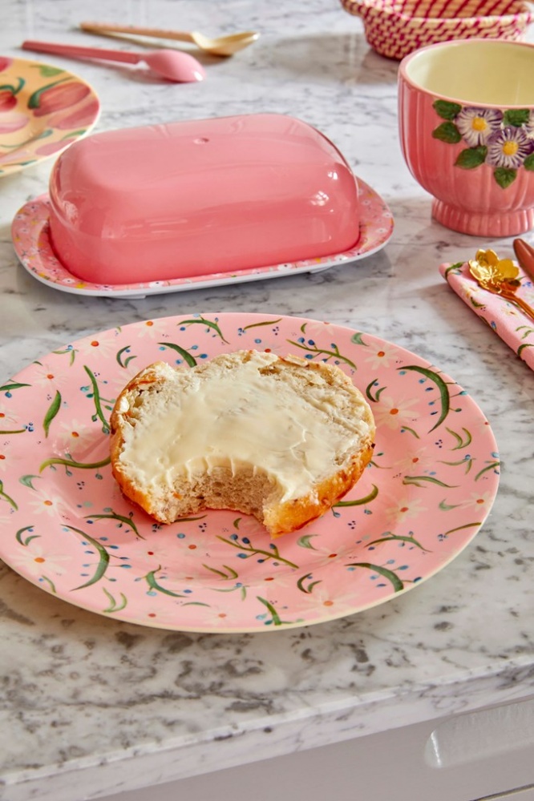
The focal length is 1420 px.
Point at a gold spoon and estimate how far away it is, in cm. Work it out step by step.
Pixel: (182, 35)
Edges: (79, 26), (251, 43)
Size in the image = √((251 − 79)² + (43 − 26)²) = 173 px
True size ≈ 12.0 cm
Depth = focal length × true size / size in the image = 1420 × 12.0 / 173 = 98.5 cm
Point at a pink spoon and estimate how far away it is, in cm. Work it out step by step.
Pixel: (151, 58)
Edges: (23, 42), (204, 70)
Size in the image = √((204 − 23)² + (70 − 42)²) = 183 px
True size ≈ 12.3 cm
Depth = focal length × true size / size in the image = 1420 × 12.3 / 183 = 95.4 cm
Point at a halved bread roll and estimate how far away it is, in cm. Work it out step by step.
Pixel: (240, 439)
Edges: (111, 441), (373, 436)
Size in the image = √((373 − 111)² + (441 − 436)²) = 262 px
True size ≈ 10.8 cm
Depth = focal length × true size / size in the image = 1420 × 10.8 / 262 = 58.5 cm
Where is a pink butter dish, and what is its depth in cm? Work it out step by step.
Pixel: (200, 200)
Edges: (51, 212), (357, 186)
Size in the image = √((357 − 51)² + (212 − 186)²) = 307 px
True size ≈ 15.1 cm
Depth = focal length × true size / size in the image = 1420 × 15.1 / 307 = 69.8 cm
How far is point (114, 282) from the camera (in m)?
0.697
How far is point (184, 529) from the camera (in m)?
0.581
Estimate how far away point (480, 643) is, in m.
0.542
